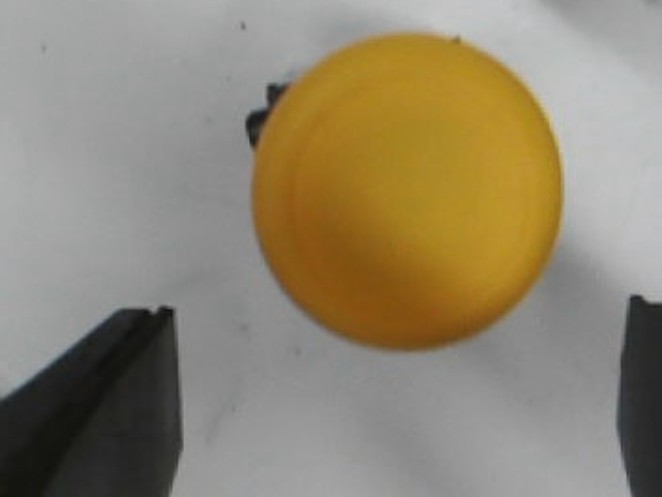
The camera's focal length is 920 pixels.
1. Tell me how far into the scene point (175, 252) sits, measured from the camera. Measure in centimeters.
18.7 centimeters
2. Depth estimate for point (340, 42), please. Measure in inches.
7.0 inches
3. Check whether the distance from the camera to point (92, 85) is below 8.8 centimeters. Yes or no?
no
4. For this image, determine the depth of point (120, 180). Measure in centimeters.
18.4 centimeters
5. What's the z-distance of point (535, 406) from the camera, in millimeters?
196 millimeters
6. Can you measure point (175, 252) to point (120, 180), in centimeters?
1.8 centimeters
